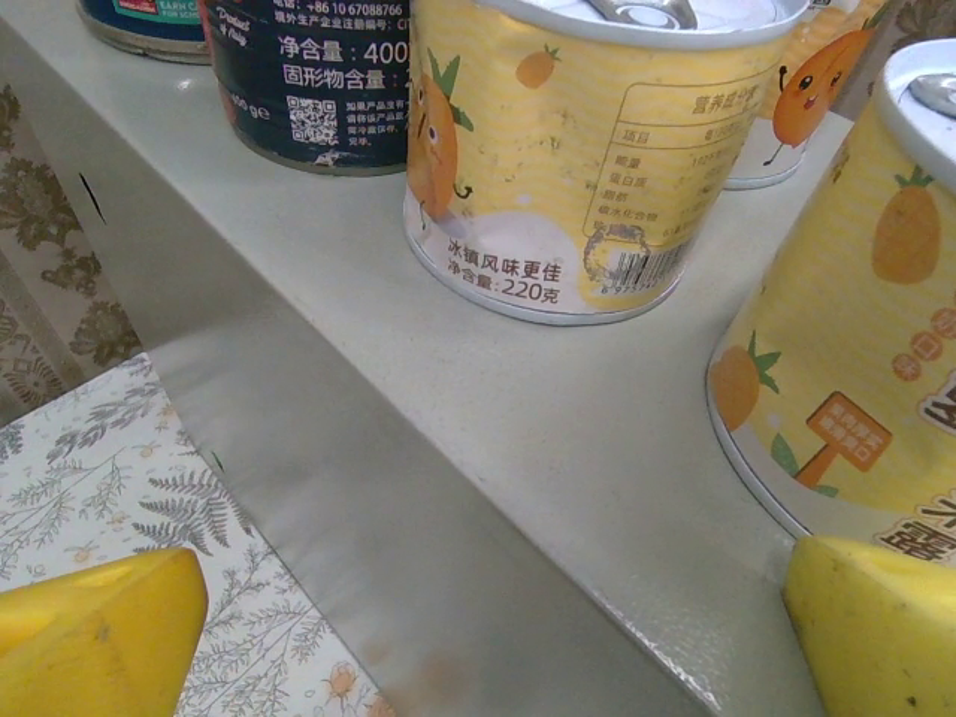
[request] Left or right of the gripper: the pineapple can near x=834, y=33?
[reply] Right, no doubt.
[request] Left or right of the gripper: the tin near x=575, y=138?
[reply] Right, no doubt.
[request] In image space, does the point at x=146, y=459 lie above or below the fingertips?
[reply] In the picture, the point at x=146, y=459 is above the fingertips.
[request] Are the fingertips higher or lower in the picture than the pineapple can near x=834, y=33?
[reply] The fingertips are lower in the picture.
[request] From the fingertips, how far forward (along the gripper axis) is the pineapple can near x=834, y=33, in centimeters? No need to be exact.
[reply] Around 10 cm forward.
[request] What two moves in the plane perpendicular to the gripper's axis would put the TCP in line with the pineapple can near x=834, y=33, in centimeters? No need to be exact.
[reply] Go 9 cm right and 8 cm up.
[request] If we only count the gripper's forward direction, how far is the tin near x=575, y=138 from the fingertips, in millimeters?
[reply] That'd be 38 mm.
